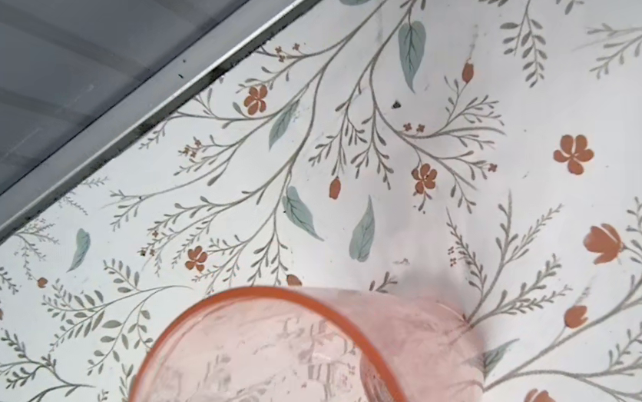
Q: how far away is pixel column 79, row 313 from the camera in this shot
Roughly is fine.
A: 0.35 meters
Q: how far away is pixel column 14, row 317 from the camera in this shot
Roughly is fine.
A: 0.38 meters
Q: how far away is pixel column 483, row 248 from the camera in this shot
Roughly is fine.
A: 0.24 meters
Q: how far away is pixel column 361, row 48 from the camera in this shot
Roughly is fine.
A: 0.28 meters
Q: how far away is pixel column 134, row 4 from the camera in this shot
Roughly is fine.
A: 0.32 meters
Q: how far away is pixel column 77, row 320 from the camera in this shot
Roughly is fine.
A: 0.35 meters
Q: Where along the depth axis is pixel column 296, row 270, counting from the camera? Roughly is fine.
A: 0.28 meters
